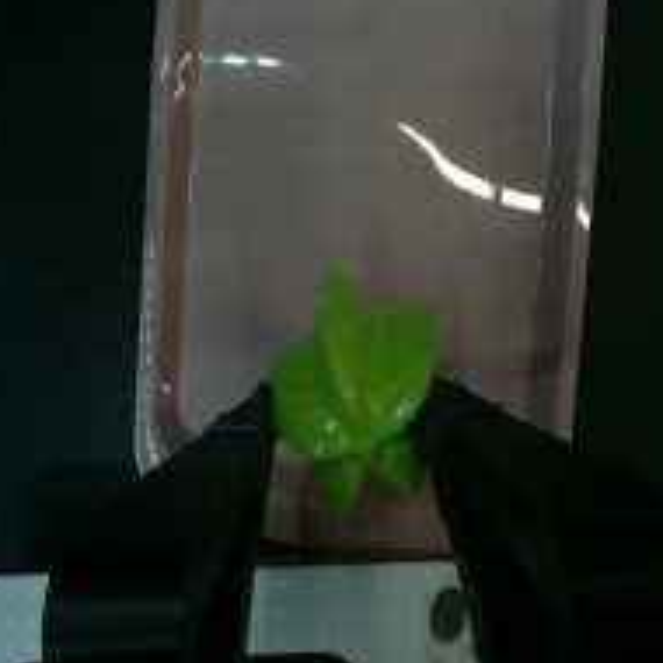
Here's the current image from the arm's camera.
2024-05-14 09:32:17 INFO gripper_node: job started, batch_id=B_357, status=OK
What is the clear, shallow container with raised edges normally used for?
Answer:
It is normally used for holding or carrying things.
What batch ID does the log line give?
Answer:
The log line gives the batch ID B_357.
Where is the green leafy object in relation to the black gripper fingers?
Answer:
The green leafy object is between the two black gripper fingers.
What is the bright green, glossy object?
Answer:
A piece with plastic-looking leaves
What's the camera's distance to point (134, 343)? No need to be exact.
Answer:
18 cm
how far apart the spot at (287, 148) and point (246, 319)
No need to be exact.
Answer:
5 cm
what is distance of the spot at (287, 148) to the camera
No need to be exact.
Answer:
18 cm
